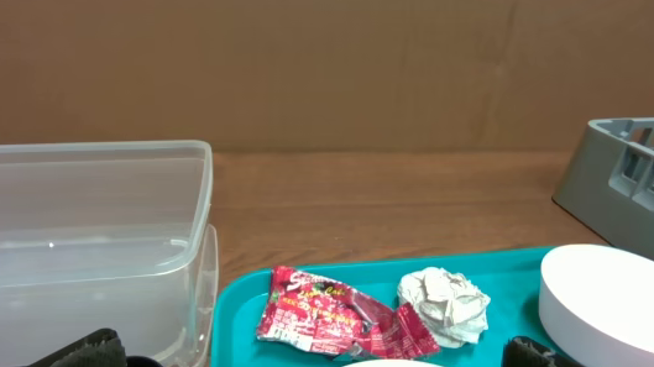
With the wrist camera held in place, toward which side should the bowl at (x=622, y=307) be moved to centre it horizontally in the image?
Left.
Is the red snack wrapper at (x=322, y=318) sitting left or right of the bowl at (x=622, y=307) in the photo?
Left.
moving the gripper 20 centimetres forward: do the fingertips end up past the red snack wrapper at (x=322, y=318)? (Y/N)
Y.
